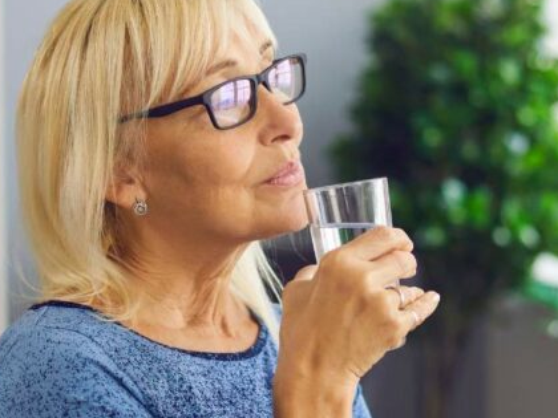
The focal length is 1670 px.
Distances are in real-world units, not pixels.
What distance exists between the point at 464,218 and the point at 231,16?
2.12 meters

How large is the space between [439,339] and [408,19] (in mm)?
741

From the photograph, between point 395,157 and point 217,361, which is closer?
point 217,361

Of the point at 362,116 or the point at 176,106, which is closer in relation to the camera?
the point at 176,106

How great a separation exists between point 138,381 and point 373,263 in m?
0.22

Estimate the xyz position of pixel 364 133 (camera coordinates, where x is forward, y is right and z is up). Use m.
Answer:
(3.73, 0.19, 0.17)

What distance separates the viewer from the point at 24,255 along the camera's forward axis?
378cm

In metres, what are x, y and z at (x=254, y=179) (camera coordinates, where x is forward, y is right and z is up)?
(1.42, -0.02, 0.02)

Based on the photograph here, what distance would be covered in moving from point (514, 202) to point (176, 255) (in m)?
2.15

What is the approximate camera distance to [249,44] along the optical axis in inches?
56.9

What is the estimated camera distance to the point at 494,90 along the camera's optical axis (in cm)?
355

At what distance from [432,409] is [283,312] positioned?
2.64 m

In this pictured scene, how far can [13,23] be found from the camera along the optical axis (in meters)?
3.72

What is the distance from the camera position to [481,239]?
3.55m

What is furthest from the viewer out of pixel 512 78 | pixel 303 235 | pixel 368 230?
pixel 512 78

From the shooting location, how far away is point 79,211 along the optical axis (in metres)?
1.41

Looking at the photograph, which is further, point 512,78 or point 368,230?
point 512,78

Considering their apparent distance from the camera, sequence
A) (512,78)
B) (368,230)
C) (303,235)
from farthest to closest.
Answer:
(512,78)
(303,235)
(368,230)

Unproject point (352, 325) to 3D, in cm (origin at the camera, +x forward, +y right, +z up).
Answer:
(127, 6, -9)

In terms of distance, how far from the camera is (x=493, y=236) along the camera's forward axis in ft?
11.6

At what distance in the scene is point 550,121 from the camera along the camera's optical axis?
3.58 metres

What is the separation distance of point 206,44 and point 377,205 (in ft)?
0.80

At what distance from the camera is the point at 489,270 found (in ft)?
11.8
